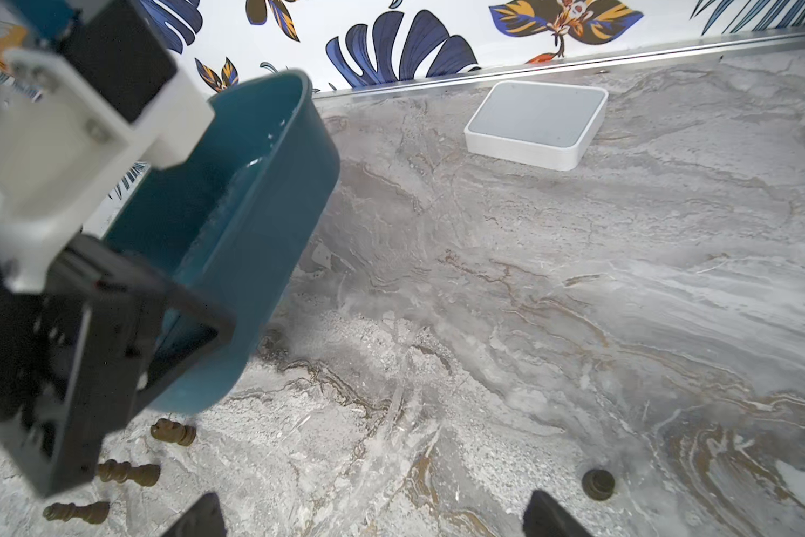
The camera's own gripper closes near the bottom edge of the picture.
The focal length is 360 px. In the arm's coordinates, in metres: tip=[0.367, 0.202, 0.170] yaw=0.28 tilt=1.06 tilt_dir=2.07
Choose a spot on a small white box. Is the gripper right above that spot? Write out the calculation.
Small white box: at (534, 123)
Going straight down, the gripper lands at: (468, 535)
Gap right in the picture ~ 0.098 m
Gap up in the picture ~ 0.293 m
Picture right, in the arm's axes = (cos(yaw), sin(yaw)) = (cos(0.28), sin(0.28)) = (0.961, 0.276)
Picture up, in the arm's axes = (-sin(yaw), cos(yaw)) = (-0.276, 0.961)
Move = gap right * picture right + gap up * picture up = 0.098 * (0.961, 0.276) + 0.293 * (-0.276, 0.961) = (0.013, 0.309) m
New position = tip + move = (0.367, 0.202) + (0.013, 0.309) = (0.380, 0.511) m
Distance to move = sqrt(0.013**2 + 0.309**2) = 0.309 m
Lined up (within 0.02 m)? 0.309 >= 0.02, so no
